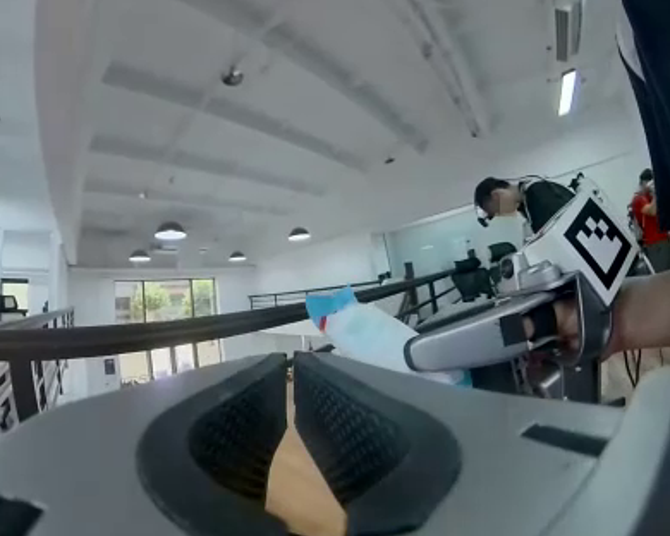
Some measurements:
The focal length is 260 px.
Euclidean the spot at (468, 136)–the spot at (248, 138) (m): 4.53
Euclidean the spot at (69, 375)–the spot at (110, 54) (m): 4.16
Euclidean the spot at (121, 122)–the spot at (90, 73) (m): 1.12
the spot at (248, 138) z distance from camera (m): 3.92
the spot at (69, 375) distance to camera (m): 2.39
